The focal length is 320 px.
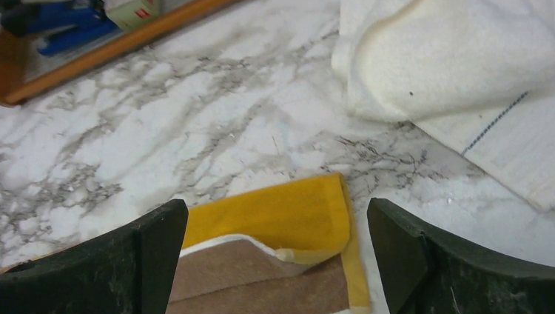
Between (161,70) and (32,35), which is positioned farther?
(32,35)

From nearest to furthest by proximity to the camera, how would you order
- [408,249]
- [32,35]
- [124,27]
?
[408,249] → [124,27] → [32,35]

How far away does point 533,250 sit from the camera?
0.209 meters

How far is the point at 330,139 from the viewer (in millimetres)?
291

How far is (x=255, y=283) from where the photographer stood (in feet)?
0.928

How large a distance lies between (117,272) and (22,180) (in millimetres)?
489

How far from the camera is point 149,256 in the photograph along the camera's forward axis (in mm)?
109

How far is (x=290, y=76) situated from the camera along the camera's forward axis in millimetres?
326

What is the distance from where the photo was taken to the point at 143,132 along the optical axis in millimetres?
390

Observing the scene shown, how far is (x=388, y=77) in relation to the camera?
253 millimetres

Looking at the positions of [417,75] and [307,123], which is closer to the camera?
[417,75]

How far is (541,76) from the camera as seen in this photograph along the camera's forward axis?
0.200 m

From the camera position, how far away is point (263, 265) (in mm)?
266

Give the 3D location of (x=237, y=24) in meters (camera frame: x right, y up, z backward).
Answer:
(-0.046, 0.152, -0.374)

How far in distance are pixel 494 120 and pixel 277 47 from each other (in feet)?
0.706

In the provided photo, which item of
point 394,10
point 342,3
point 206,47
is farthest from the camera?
point 206,47

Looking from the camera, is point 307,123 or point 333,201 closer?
point 333,201

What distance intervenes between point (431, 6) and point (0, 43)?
598 millimetres

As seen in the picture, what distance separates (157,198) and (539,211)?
0.346 metres

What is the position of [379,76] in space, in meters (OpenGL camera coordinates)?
(0.083, 0.065, -0.256)

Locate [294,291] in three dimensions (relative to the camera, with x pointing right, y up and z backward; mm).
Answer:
(14, -114, -268)

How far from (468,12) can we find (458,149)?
10.1 centimetres

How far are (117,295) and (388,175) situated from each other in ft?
0.728
